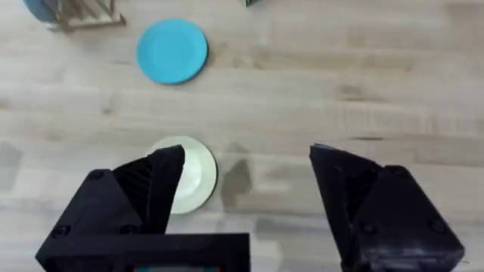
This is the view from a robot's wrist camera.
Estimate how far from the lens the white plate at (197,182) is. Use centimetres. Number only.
41.1
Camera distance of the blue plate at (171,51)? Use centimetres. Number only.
44.8
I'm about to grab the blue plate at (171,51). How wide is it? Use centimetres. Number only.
11.4
